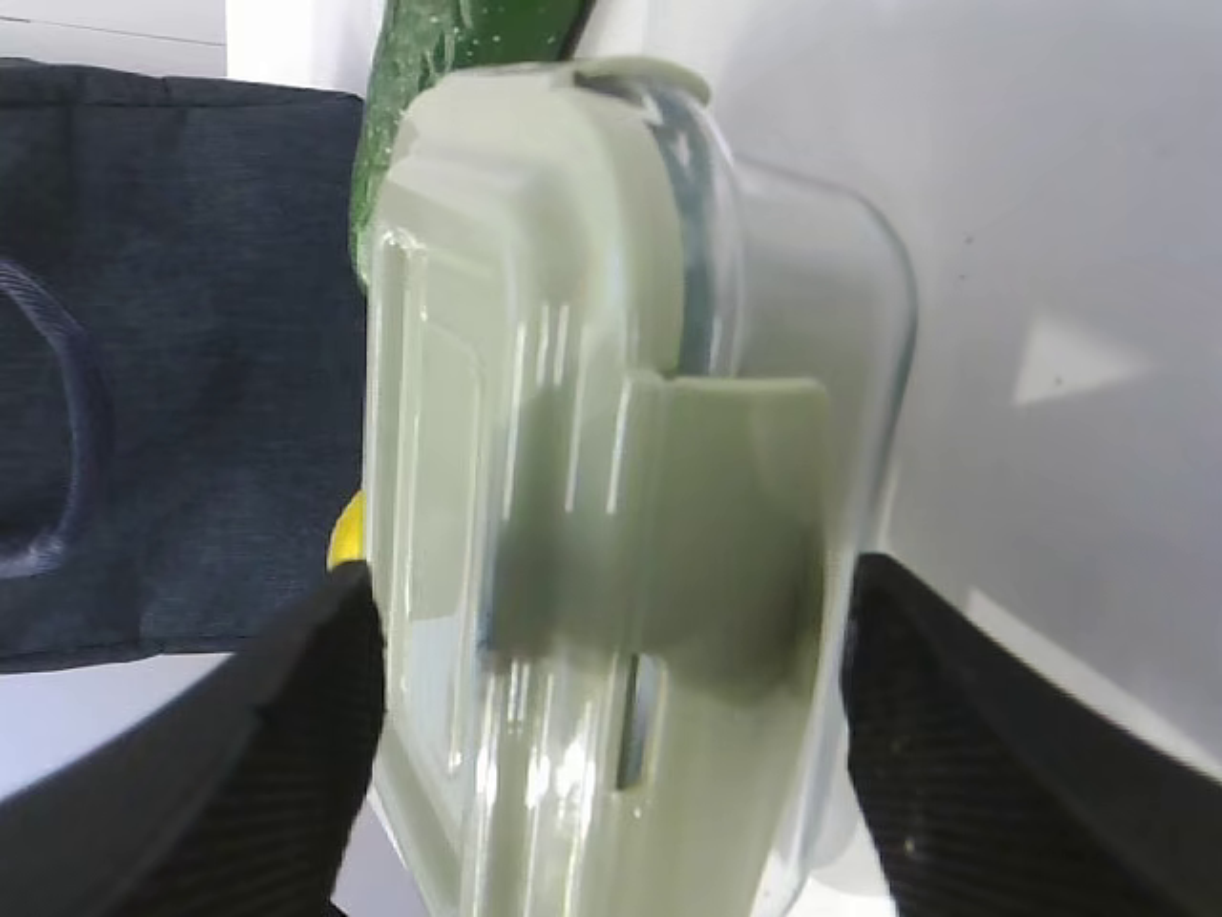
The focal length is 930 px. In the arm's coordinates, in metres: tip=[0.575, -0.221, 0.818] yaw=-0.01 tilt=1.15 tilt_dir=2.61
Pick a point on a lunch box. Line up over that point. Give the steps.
Lunch box: pixel (575, 537)
Where the gripper would land: (606, 620)
Error right in the image ~ 0.009 m, after correcting for the viewing angle (in raw pixels, the point is left of the landing spot)
Error up in the image ~ 0.011 m
Image right, in the arm's axes = (cos(yaw), sin(yaw)) = (cos(-0.01), sin(-0.01)) = (1.000, -0.010)
Image up, in the arm's axes = (-sin(yaw), cos(yaw)) = (0.010, 1.000)
Move = error right * image right + error up * image up = 0.009 * (1.000, -0.010) + 0.011 * (0.010, 1.000) = (0.009, 0.011) m
Goal = tip + move = (0.575, -0.221) + (0.009, 0.011) = (0.584, -0.210) m
Length of the move = sqrt(0.009**2 + 0.011**2) = 0.014 m
Already lined up (within 0.02 m)? 0.014 < 0.02, so yes
